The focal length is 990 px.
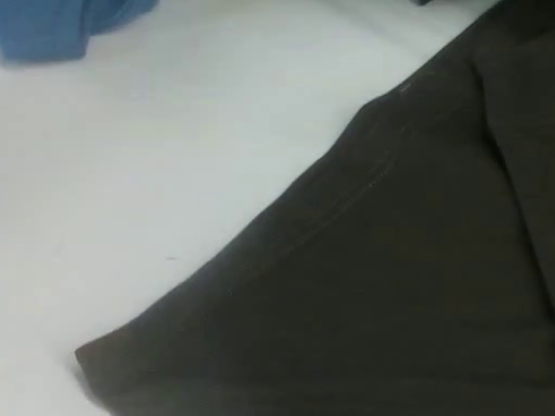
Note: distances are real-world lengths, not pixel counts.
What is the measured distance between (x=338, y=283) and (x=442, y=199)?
0.232ft

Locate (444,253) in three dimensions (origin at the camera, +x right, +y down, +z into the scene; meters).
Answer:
(0.082, 0.022, 0.486)

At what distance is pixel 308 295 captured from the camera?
49.1 cm

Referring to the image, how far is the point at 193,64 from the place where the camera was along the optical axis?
607mm

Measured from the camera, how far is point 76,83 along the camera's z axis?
0.621 metres

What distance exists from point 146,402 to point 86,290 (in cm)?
7.9

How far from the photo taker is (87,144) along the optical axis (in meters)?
0.589

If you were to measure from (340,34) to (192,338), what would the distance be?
0.690 ft

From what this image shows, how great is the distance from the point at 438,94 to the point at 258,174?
0.357 ft

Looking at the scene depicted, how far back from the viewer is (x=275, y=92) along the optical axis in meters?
0.579

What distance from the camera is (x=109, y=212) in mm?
555

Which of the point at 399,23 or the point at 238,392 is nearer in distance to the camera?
the point at 238,392

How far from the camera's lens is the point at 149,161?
0.570m

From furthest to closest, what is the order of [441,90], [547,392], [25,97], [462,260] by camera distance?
1. [25,97]
2. [441,90]
3. [462,260]
4. [547,392]

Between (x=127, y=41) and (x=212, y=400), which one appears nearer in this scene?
(x=212, y=400)

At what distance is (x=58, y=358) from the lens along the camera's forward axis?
19.97 inches

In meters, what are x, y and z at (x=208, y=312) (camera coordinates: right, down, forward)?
(-0.034, 0.052, 0.499)

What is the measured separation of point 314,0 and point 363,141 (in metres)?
0.119

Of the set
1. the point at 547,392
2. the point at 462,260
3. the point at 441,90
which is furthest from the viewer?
the point at 441,90

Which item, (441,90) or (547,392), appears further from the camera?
(441,90)

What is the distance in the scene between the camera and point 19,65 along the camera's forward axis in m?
0.640

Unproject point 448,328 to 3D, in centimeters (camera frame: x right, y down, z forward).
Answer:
(8.0, 5.7, 46.1)
